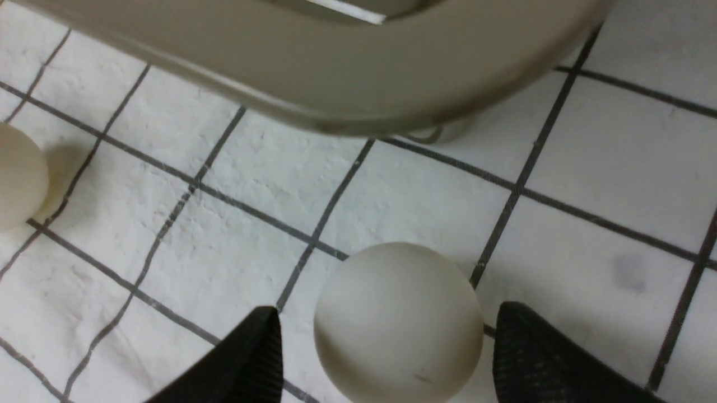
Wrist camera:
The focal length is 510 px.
Is the spot at column 549, row 221 nearer the camera than the spot at column 85, row 29 is? Format: JSON
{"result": false}

What is the depth value of the spot at column 93, row 263 in m? A rough figure will do. Format: JSON
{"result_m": 0.17}

Given 0.2 metres, is the spot at column 585, row 347 nearer the camera than that? Format: JSON
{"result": true}

Of the two, the spot at column 465, row 44 and the spot at column 14, row 41, which one is farther back? Format: JSON
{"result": "spot at column 14, row 41"}

please estimate depth for the spot at column 65, row 19
(in m) A rough figure will do. Format: JSON
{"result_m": 0.08}

